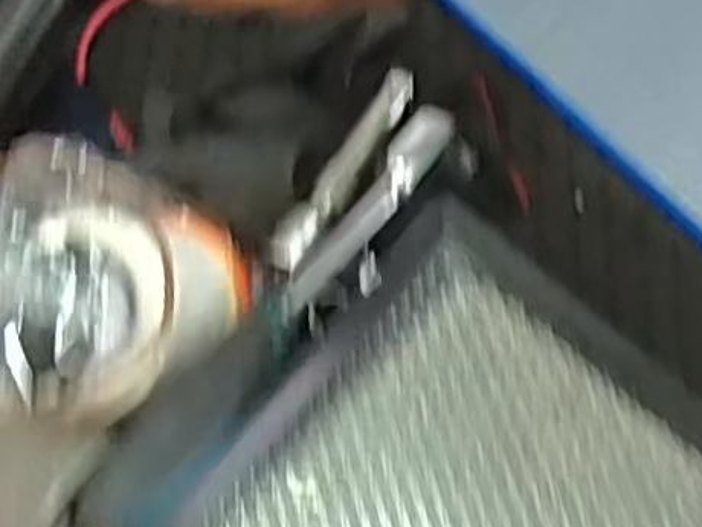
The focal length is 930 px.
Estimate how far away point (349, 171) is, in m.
0.432
